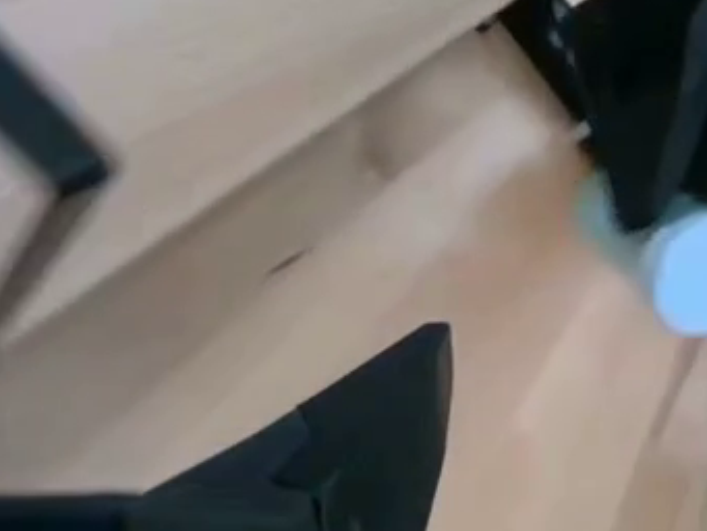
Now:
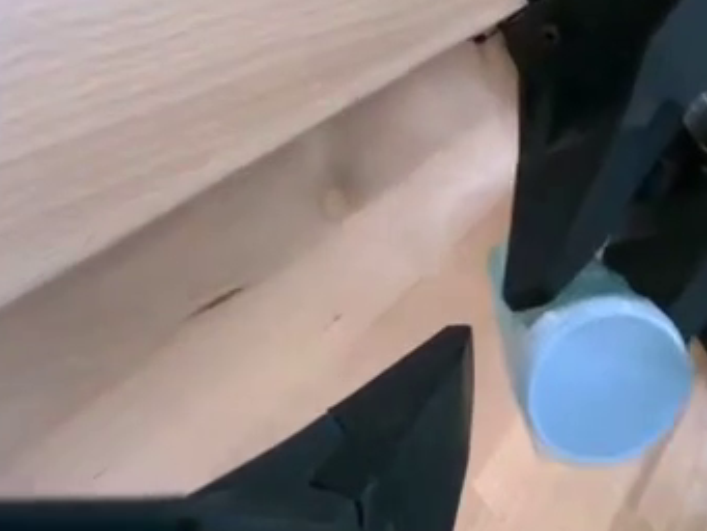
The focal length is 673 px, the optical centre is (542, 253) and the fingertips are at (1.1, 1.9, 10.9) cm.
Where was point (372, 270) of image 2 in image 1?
[409, 236]
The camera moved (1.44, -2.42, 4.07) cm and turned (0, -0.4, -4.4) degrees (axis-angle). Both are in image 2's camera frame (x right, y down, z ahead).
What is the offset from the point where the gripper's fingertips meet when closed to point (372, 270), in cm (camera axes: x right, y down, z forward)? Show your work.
Match in image 1: (409, 236)
Lens distortion: small
Without the rotation = (409, 236) rotated by (0, 0.4, 4.4) degrees = (416, 226)
Disparity in x = 416 - 372 = 44 px
Pixels from centre = 416 - 542 = -126 px
Depth = (focal length * move right - pixels from centre * move ahead) / disparity = (673 * 1.44 - (-126) * 4.07) / 44 = (969.12 - (-512.82)) / 44 = 1481.94 / 44 = 33.7 cm
Right of the camera = (x - centre x) * depth / focal length = (372 - 542) * 33.7 / 673 = -8.5 cm
Down from the camera = (y - centre y) * depth / focal length = (270 - 253) * 33.7 / 673 = 0.9 cm
From the fingertips = (right, down, depth) - fingertips = (-8.5, 0.9, 33.7) - (1.1, 1.9, 10.9) = (-9.6, -1.0, 22.8) cm
Between the fingers? no
